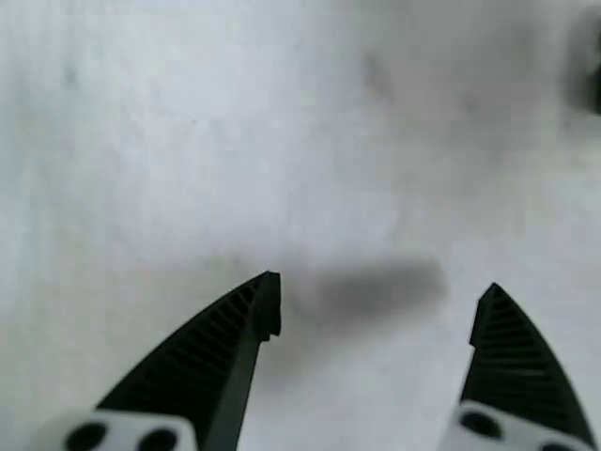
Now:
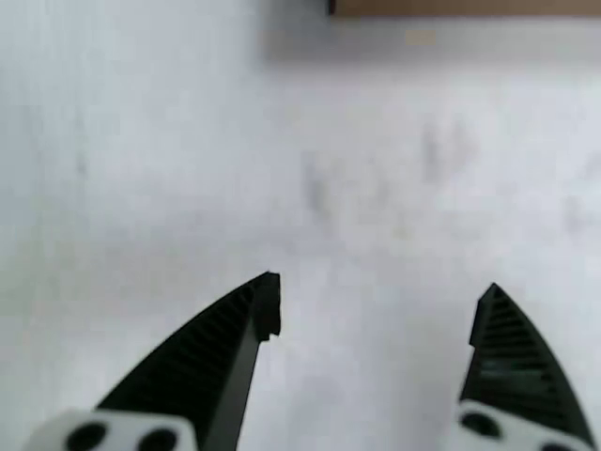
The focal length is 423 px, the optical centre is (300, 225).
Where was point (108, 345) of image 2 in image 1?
[97, 310]
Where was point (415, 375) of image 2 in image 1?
hidden
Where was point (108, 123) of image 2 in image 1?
[104, 23]
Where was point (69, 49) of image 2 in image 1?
out of view
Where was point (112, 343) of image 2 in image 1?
[101, 307]
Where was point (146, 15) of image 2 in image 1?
out of view
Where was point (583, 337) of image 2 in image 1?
out of view
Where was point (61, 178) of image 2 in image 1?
[43, 94]
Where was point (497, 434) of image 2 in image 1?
on the gripper
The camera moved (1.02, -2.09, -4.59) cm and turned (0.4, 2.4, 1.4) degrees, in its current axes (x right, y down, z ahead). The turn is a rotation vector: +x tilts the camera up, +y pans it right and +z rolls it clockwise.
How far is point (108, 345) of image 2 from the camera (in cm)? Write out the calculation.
In image 1: (97, 310)
Lens distortion: small
With the camera's turn undone = (97, 310) rotated by (-0.4, -2.4, -1.4) degrees = (77, 320)
Shift in x = 77 - 108 = -31 px
Pixels from centre = 77 - 300 = -223 px
Depth = (focal length * move right - pixels from centre * move ahead) / shift = (423 * 1.02 - (-223) * (-4.59)) / (-31) = (431.46 - 1023.57) / (-31) = -592.11 / (-31) = 19.1 cm
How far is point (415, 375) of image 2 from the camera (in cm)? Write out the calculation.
In image 1: hidden, so can't triangulate
Depth: about 18.0 cm
